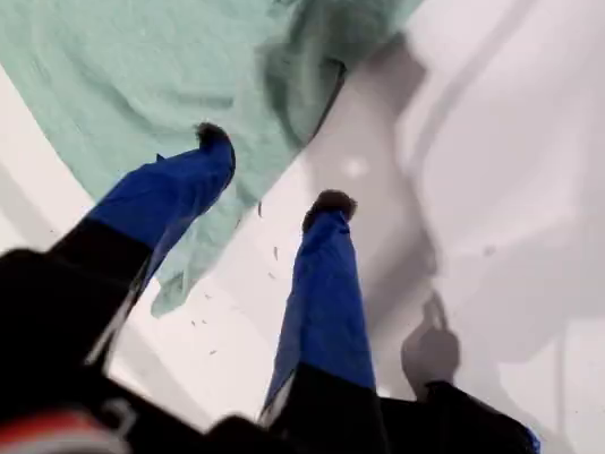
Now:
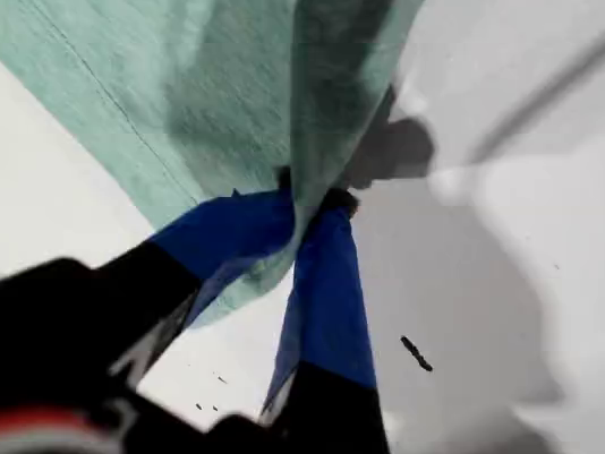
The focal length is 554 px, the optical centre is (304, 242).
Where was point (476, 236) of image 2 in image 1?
[347, 156]
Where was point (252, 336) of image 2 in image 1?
[226, 253]
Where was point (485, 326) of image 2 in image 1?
[360, 215]
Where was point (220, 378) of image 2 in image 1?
[205, 295]
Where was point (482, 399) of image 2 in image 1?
[366, 270]
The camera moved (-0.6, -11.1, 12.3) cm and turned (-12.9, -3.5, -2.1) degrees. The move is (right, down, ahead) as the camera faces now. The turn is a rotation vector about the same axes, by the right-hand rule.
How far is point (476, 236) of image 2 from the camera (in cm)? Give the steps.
In image 1: (347, 156)
Lens distortion: small
Without the rotation = (347, 156) rotated by (12.9, 3.5, 2.1) degrees = (391, 23)
Shift in y = 23 - 236 = -213 px
Pixels from centre = 23 - 242 = -219 px
Depth = (focal length * move down - pixels from centre * move ahead) / shift = (554 * (-11.1) - (-219) * 12.3) / (-213) = (-6149.4 - (-2693.7)) / (-213) = -3455.7 / (-213) = 16.2 cm
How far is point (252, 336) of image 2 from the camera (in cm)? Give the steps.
In image 1: (226, 253)
Lens distortion: small
Without the rotation = (226, 253) rotated by (12.9, 3.5, 2.1) degrees = (261, 125)
Shift in y = 125 - 336 = -211 px
Pixels from centre = 125 - 242 = -117 px
Depth = (focal length * move down - pixels from centre * move ahead) / shift = (554 * (-11.1) - (-117) * 12.3) / (-211) = (-6149.4 - (-1439.1)) / (-211) = -4710.3 / (-211) = 22.3 cm
